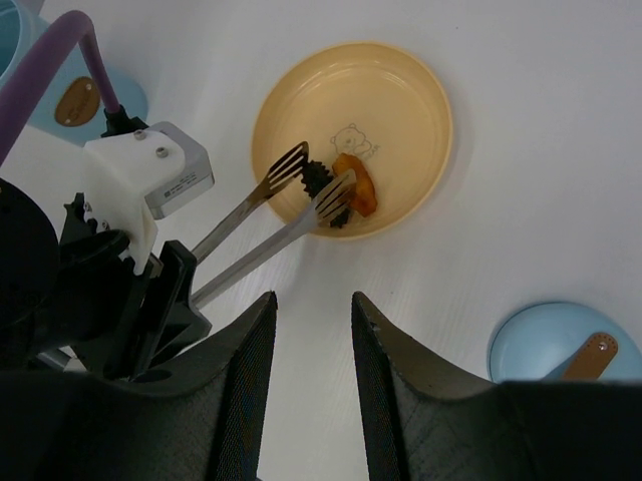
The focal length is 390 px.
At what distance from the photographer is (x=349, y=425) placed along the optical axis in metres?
0.36

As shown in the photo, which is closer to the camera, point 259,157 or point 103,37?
point 259,157

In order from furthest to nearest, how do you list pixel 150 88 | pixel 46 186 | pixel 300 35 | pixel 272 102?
pixel 46 186
pixel 150 88
pixel 300 35
pixel 272 102

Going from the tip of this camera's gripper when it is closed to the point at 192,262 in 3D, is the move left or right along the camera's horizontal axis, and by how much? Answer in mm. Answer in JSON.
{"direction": "left", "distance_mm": 70}

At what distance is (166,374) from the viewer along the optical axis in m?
0.07

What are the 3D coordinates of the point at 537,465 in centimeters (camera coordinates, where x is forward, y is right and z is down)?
(3.1, 1.7, 1.8)

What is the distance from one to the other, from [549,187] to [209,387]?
1.164ft

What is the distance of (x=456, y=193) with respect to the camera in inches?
14.16

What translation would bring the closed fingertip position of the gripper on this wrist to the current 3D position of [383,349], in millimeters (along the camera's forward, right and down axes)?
(-59, 18, 4)

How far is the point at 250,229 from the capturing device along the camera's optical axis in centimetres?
41.9

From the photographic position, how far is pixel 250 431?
9.2cm

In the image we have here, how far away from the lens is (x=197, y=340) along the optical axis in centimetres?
30.3

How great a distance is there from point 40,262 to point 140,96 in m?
0.42

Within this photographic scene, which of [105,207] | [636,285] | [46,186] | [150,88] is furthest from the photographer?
[46,186]

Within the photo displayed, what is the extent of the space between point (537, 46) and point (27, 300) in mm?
423

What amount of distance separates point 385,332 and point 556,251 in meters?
0.29

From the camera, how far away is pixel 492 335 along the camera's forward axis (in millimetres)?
335

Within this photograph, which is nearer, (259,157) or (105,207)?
(105,207)

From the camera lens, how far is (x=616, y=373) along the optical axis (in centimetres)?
28.9

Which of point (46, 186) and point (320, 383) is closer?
point (320, 383)

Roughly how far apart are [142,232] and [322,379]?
0.788 feet

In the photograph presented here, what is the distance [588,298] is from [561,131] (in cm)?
14.4

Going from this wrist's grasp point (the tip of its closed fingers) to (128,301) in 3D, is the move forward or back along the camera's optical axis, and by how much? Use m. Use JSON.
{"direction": "forward", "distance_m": 0.062}

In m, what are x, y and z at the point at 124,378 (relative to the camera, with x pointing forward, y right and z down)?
(0.238, -0.120, 0.082)

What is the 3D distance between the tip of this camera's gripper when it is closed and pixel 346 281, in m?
0.23

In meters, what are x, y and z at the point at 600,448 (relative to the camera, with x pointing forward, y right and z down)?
(0.031, 0.022, 0.016)

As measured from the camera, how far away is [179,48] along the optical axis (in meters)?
0.49
